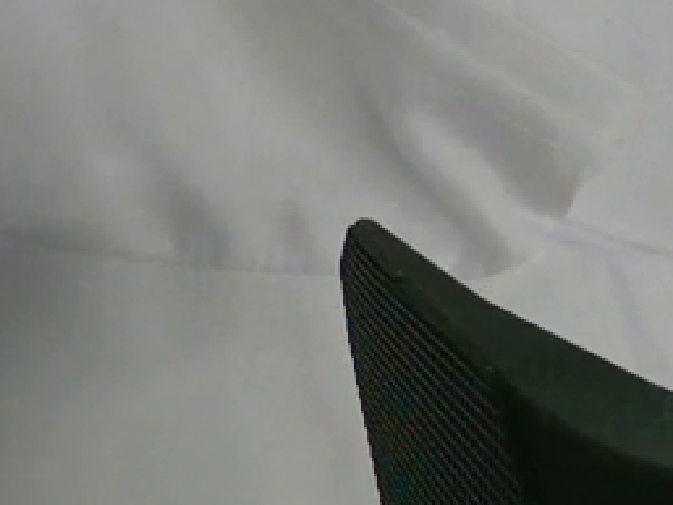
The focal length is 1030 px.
The distance between the lens and the point at 305,45 is 0.211 m.
Along the camera's viewing axis, the point at 496,66 is 0.242 m out.
The depth at the point at 176,367 is 0.199 m.
From where the picture was taken, the point at 318,205 is about 0.215 m away.
In camera coordinates, the point at 572,98 has a depth of 0.257 m.
